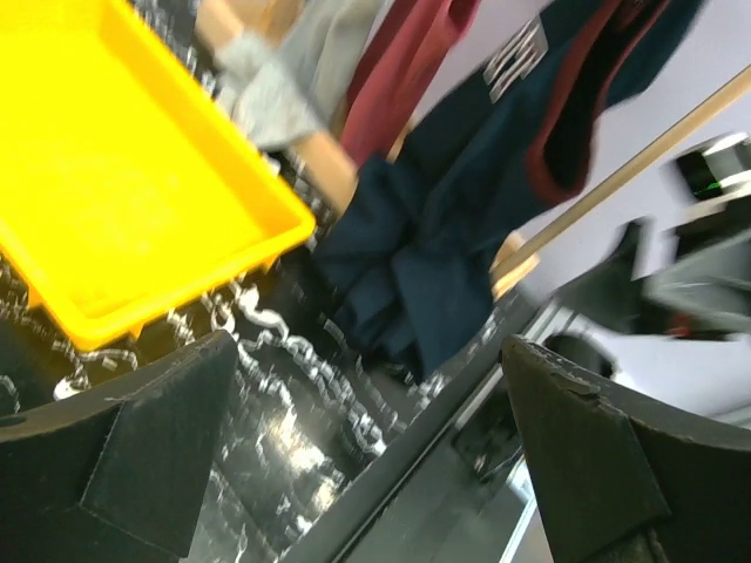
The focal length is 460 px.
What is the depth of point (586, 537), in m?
0.09
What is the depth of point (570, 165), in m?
0.39
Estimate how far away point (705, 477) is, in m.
0.06
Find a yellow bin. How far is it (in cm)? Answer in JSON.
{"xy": [139, 202], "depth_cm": 44.0}
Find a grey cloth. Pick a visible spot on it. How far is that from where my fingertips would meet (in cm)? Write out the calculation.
Where the fingertips would meet: at (371, 345), depth ≈ 14.9 cm
Grey cloth: at (262, 99), depth ≈ 57.3 cm
Ahead = object depth - fingertip depth = 57.3 - 14.9 = 42.4 cm
Right of the fingertips ≈ -14.3 cm
Down from the fingertips ≈ -25.5 cm
Total distance = sqrt(ahead^2 + right^2 + down^2) = sqrt(42.4^2 + (-14.3)^2 + (-25.5)^2) = 51.5 cm
